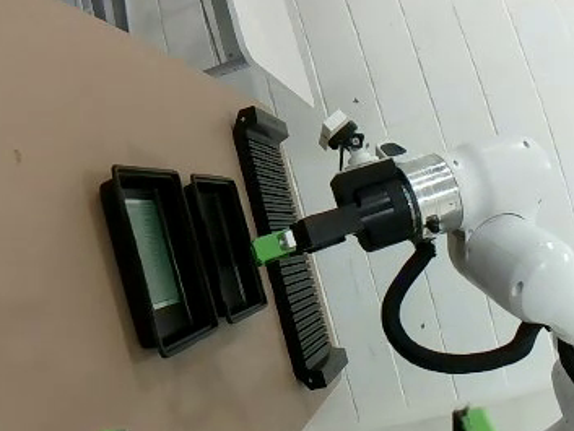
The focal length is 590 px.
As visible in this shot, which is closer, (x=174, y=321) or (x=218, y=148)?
(x=174, y=321)

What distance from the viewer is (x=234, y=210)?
0.819 meters

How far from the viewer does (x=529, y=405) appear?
1890 mm

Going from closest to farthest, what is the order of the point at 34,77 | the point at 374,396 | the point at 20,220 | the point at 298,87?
the point at 20,220 → the point at 34,77 → the point at 298,87 → the point at 374,396

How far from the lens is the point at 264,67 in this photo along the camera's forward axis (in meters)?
1.312

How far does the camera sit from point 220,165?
88.4cm

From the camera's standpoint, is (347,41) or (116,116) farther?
(347,41)

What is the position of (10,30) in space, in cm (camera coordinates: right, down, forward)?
(-25.2, -17.1, 47.9)

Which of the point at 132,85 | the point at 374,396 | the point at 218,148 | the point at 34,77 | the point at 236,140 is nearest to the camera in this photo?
the point at 34,77

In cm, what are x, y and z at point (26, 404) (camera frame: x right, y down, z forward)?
(-19.2, 13.5, 38.6)

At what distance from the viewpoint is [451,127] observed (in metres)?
2.074

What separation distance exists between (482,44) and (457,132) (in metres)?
0.355

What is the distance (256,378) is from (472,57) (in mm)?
1685

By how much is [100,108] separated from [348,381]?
1738mm

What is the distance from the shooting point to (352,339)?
6.979 feet

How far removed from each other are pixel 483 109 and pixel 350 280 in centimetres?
80.0

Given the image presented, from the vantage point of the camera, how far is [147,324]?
53.9 cm

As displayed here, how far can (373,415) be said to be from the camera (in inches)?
81.81

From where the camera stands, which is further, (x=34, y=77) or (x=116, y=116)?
(x=116, y=116)

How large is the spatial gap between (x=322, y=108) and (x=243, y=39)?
1020 millimetres

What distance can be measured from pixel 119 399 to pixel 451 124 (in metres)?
1.820

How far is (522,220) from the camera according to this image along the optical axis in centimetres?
56.8

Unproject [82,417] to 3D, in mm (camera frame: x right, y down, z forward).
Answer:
(-168, 161, 438)
